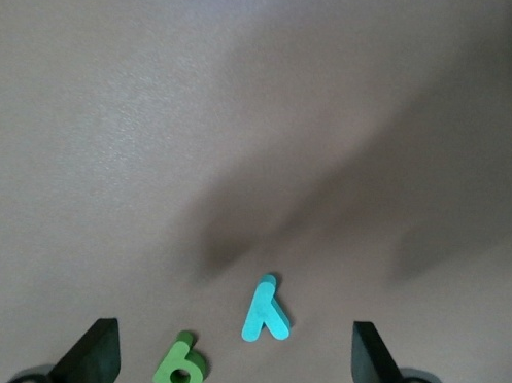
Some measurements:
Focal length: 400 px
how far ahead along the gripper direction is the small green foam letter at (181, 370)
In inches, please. Around 1.8in
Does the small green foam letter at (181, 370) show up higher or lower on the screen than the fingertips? Lower
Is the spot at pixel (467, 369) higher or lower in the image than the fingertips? Lower
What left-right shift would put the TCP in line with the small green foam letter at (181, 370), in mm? 34mm left
